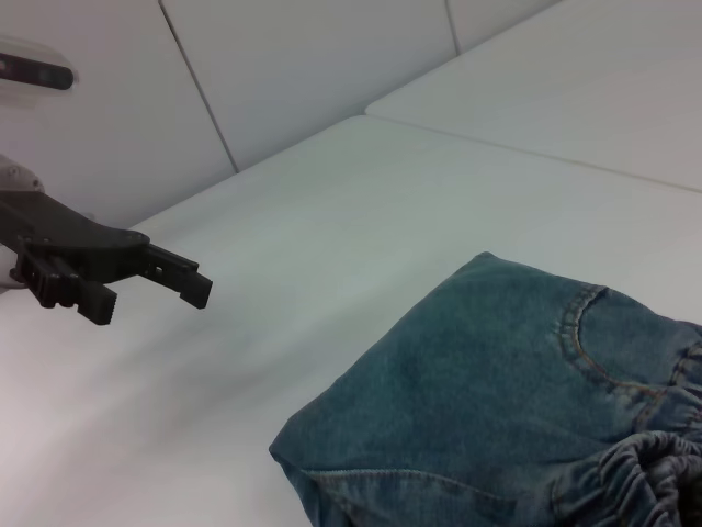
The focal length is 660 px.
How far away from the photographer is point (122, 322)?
661 mm

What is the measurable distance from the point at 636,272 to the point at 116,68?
62.1 cm

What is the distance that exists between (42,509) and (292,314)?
0.760 ft

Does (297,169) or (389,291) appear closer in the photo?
(389,291)

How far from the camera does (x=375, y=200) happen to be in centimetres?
70.9

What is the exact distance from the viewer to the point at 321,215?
72.2cm

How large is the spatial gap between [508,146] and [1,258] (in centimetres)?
62.9

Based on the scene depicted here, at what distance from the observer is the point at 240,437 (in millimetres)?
455

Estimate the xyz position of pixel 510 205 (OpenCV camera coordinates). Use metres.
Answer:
(0.139, -0.054, 0.608)

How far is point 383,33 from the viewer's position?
3.100 feet

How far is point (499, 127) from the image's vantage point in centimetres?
76.5

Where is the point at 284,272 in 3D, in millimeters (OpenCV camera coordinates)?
(-71, 7, 639)

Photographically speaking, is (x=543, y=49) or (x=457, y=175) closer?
(x=457, y=175)

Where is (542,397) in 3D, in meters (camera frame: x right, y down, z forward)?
(0.103, 0.074, 0.372)

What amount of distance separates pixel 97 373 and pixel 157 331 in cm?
6.3

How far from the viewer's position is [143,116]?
827 mm

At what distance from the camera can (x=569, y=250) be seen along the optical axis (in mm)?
515

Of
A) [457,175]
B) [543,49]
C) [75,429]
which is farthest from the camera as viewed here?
[543,49]

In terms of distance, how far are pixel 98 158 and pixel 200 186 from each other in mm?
137

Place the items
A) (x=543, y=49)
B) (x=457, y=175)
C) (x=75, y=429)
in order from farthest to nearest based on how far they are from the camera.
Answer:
(x=543, y=49)
(x=457, y=175)
(x=75, y=429)

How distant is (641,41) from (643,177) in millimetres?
358

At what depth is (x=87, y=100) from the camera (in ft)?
2.58
